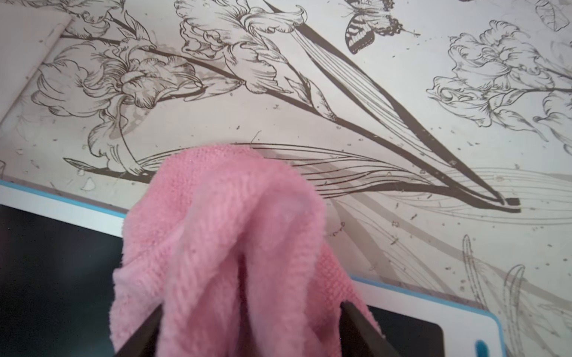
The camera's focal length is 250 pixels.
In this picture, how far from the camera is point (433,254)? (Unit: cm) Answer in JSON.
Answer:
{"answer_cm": 15}
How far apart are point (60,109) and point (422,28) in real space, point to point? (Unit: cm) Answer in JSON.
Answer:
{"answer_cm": 29}
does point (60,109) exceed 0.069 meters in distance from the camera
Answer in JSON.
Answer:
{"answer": true}
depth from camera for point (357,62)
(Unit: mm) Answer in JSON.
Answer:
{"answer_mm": 203}
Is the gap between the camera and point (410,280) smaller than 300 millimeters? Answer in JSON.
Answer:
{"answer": true}
